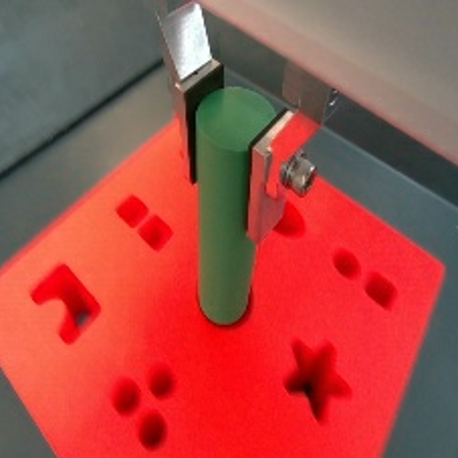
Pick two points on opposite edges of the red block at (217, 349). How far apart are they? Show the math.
True size ≈ 24.8 cm
Opposite edges: (3, 269), (394, 416)
Size in pixels = √((394 − 3)² + (416 − 269)²) = 418 px
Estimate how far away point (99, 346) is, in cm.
18.4
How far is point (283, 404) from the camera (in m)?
0.17
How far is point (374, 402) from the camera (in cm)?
17.3
